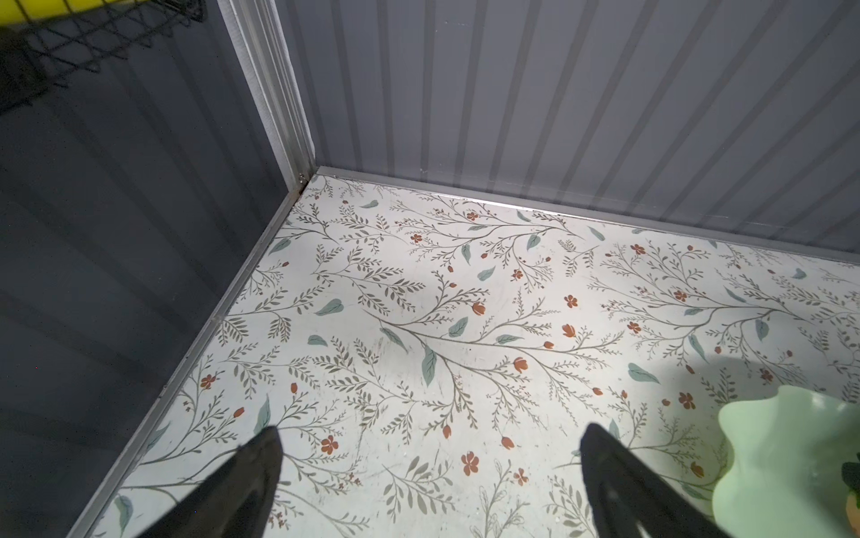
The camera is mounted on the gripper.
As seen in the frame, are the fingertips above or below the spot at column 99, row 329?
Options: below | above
below
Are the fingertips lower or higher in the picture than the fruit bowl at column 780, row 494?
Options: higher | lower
higher
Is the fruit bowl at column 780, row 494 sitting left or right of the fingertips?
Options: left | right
right
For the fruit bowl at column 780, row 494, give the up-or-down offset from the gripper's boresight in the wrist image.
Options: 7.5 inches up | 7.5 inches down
7.5 inches down
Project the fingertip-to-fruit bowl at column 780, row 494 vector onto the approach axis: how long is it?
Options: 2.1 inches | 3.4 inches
3.4 inches
